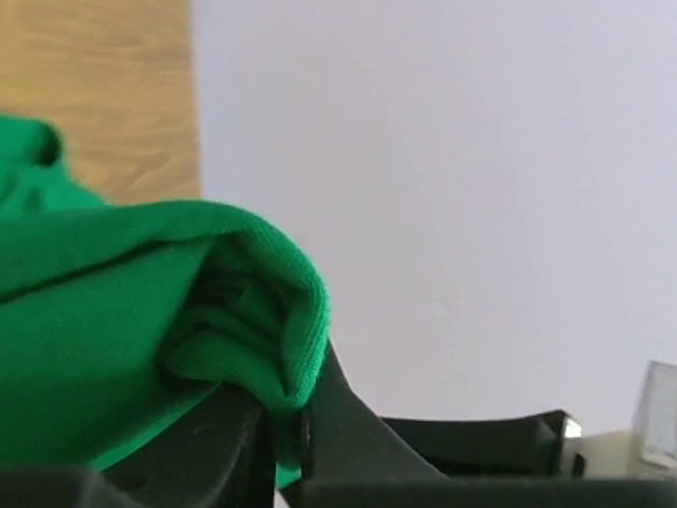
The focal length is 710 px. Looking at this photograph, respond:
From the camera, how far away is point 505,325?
62.0 cm

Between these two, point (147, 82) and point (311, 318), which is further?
point (147, 82)

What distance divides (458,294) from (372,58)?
0.698ft

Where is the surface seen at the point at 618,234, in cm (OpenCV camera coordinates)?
(23.3, -1.6, 59.8)

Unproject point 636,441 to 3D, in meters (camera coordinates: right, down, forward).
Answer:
(0.090, 0.057, 0.217)

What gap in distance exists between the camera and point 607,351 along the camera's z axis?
0.615 meters

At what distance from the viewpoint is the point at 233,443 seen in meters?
0.087

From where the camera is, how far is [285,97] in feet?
1.959

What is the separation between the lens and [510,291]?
0.615 meters

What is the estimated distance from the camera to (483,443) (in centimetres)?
26.0

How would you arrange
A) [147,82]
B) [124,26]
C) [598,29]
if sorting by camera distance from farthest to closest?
[598,29] > [147,82] > [124,26]

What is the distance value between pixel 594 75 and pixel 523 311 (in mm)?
204

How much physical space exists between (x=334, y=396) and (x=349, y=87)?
516 millimetres

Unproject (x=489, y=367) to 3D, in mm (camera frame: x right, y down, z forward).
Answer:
(132, 100, 628)

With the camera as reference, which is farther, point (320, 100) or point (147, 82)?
point (320, 100)

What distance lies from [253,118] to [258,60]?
48mm

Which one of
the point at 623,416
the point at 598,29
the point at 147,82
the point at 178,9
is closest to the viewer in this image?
the point at 147,82

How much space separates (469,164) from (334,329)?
184 millimetres

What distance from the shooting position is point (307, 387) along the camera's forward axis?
0.106 metres

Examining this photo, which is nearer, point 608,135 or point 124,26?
point 124,26

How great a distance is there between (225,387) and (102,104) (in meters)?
0.323

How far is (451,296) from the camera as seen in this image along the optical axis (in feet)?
2.032

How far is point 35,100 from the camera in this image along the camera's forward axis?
321 millimetres
